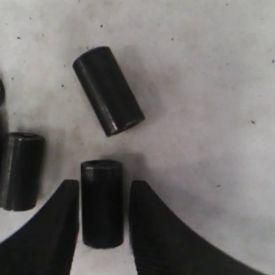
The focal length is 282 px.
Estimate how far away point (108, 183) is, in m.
0.11
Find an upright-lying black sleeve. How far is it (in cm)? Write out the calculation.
Position in the image: (101, 202)
Edges: (81, 204), (123, 204)
Size in the image = 123 - 81 = 42 px
Physical size: about 1.7 cm
Depth = focal length * physical size / size in the image = 282 * 1.7 / 42 = 11.4 cm
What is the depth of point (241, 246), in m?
0.11
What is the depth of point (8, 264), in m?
0.06
